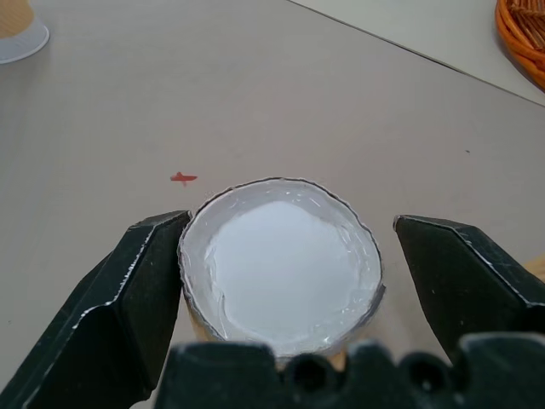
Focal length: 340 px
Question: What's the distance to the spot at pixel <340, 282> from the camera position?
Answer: 85 mm

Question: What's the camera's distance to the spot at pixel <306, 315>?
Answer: 80 mm

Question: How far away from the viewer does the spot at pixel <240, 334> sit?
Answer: 78 mm

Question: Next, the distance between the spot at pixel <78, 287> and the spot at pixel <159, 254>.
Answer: 21 mm

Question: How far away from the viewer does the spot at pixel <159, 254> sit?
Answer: 80 mm

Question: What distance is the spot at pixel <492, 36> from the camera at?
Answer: 291 mm

